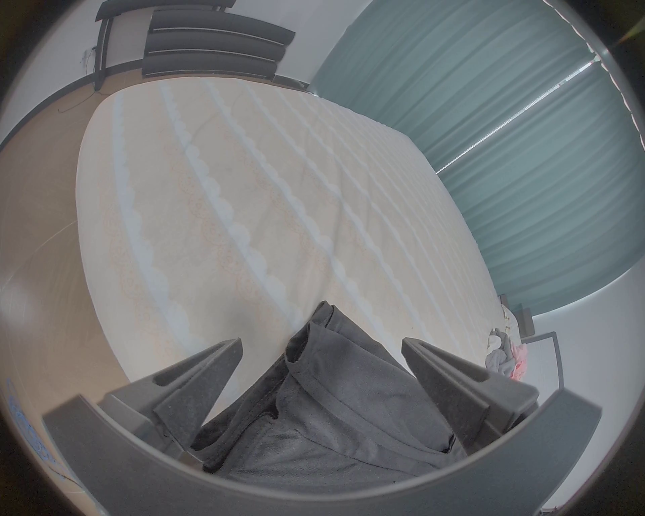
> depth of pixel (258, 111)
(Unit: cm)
23.0 cm
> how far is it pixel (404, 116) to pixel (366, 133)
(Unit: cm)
120.1 cm
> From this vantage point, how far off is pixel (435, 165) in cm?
118.5 cm
